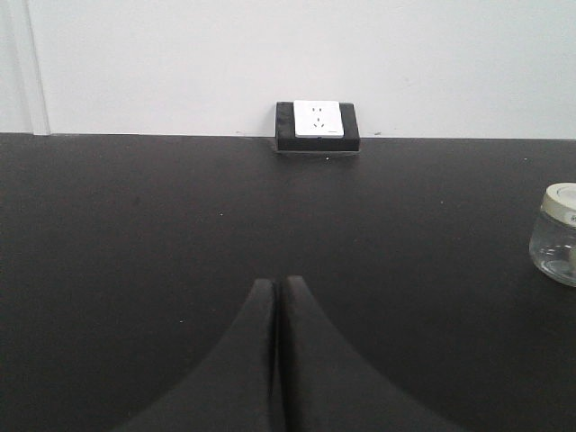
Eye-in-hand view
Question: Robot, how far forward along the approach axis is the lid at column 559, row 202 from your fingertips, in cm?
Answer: 26.7

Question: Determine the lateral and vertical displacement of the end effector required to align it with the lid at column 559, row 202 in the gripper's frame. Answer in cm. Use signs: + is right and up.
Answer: [25.7, -8.2]

